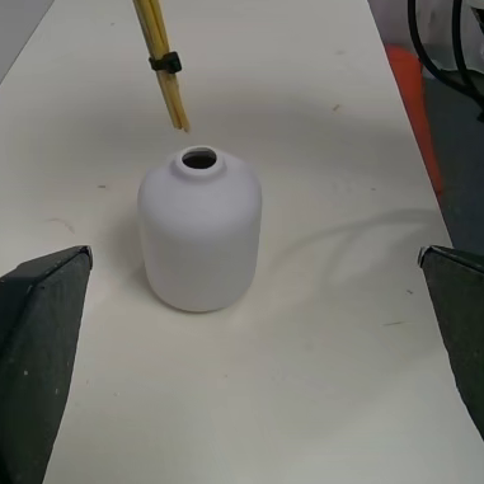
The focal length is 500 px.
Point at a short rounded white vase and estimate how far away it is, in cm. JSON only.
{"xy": [200, 200], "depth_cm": 24.4}
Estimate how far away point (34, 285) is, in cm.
7.7
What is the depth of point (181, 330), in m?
0.280
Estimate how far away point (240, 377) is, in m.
0.261
